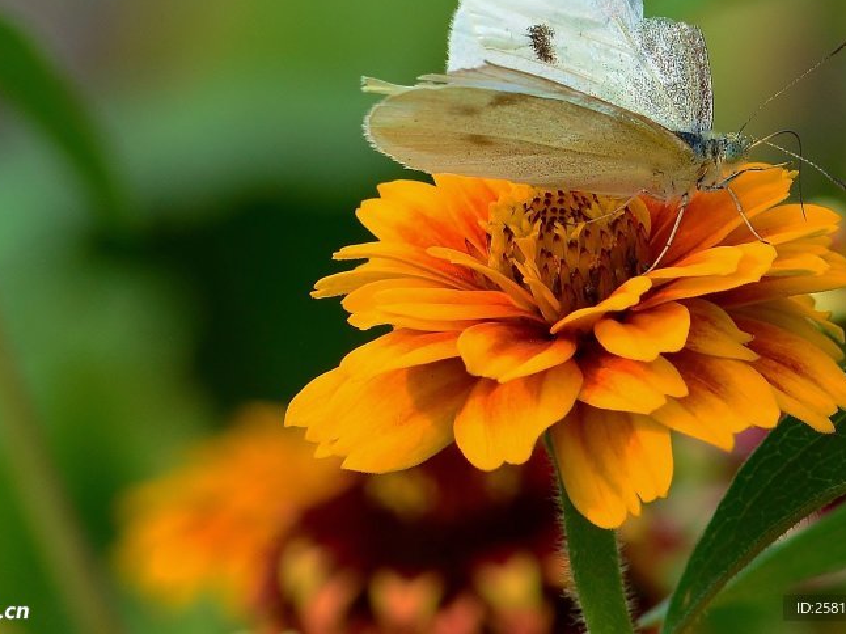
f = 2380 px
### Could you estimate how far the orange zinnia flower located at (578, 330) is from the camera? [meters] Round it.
0.18m

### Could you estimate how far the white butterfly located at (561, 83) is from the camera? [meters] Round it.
0.19m

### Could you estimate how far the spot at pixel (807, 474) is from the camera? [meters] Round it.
0.17m

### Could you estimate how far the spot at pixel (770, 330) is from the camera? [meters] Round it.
0.17m

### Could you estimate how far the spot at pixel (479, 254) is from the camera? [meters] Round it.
0.19m

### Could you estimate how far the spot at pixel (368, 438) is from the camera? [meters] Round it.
0.17m

